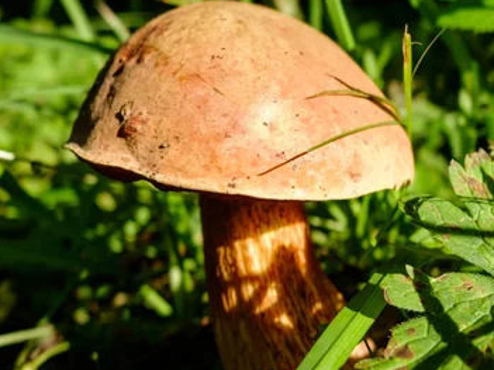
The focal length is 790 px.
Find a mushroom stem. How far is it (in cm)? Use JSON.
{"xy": [262, 293], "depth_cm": 22.3}
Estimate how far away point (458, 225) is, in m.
0.18
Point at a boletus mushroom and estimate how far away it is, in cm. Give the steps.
Location: (245, 163)
Opposite edges: (200, 3), (301, 358)
Span in the image = √((301 − 200)² + (358 − 3)²) = 369 px
Real span ≈ 9.5 cm
Distance from the camera = focal length × real span ÷ span in the image = 790 × 9.5 ÷ 369 = 20.3 cm
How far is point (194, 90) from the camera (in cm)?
19.4
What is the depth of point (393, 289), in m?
0.18
